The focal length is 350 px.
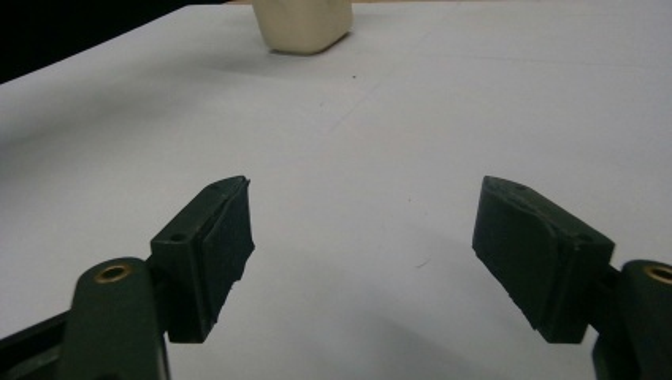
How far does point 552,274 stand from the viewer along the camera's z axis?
0.233 feet

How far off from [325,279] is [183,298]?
0.282 feet

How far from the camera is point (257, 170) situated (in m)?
0.217

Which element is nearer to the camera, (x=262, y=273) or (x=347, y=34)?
(x=262, y=273)

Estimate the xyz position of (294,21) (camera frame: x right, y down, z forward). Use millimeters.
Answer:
(-38, -157, 319)

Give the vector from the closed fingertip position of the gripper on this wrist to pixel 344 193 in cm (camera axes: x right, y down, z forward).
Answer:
(-0.4, -0.4, 7.5)

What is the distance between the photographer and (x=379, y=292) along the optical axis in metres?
0.141

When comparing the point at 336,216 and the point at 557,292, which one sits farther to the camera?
the point at 336,216

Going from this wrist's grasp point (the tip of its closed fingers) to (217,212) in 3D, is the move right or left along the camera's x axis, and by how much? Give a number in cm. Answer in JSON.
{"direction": "left", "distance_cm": 3.6}

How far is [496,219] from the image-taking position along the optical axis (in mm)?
90

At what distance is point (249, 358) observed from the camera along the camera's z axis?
5.09 inches

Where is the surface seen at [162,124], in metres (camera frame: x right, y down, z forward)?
(-0.145, -0.055, 0.288)

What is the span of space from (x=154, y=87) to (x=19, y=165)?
13.5 cm

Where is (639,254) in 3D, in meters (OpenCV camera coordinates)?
(0.119, 0.025, 0.133)

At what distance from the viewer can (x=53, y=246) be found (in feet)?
0.644

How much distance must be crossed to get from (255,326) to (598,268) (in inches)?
4.58

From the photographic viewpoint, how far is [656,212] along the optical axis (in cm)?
14.5

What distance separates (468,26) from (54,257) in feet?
1.229

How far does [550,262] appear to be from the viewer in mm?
72

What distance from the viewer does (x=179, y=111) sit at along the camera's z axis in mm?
302

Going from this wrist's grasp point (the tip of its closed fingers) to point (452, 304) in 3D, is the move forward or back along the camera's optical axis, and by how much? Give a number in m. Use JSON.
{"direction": "forward", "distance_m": 0.019}

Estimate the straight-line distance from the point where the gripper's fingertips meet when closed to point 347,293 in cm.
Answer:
4.7

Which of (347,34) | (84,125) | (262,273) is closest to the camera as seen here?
(262,273)

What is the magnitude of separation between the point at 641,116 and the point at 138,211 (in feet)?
0.966

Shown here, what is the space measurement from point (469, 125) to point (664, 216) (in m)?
0.102

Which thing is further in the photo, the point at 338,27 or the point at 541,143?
the point at 338,27

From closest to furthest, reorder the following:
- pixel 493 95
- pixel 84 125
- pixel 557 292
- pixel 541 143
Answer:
pixel 557 292
pixel 541 143
pixel 493 95
pixel 84 125
